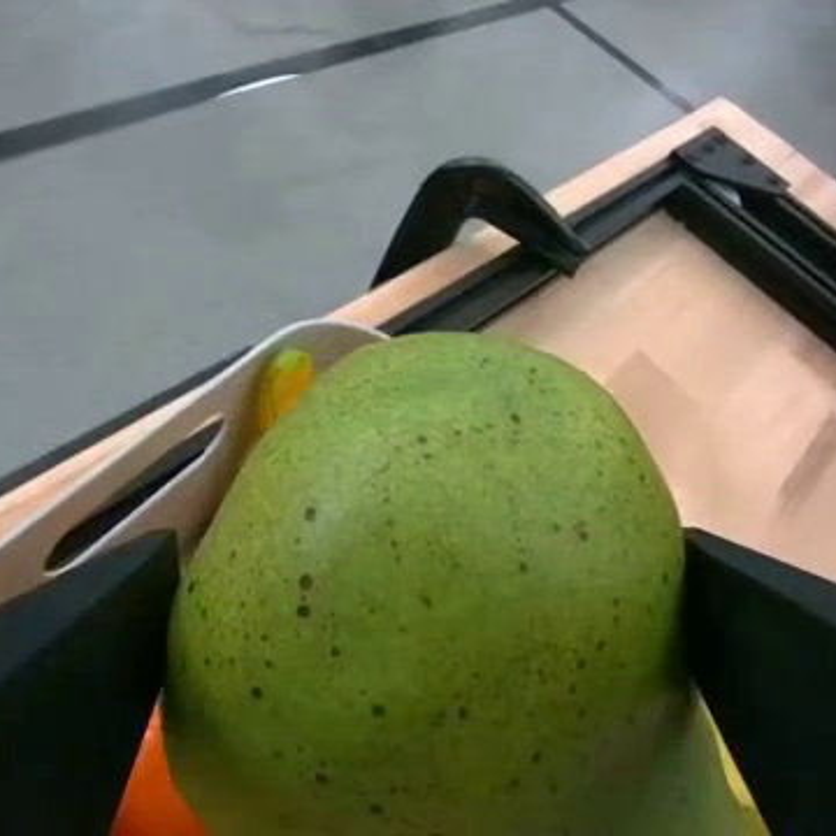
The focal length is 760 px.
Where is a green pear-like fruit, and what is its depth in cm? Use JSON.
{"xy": [428, 676], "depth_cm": 7.8}
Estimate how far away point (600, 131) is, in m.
2.25
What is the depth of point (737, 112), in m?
0.55
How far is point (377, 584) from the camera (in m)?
0.08
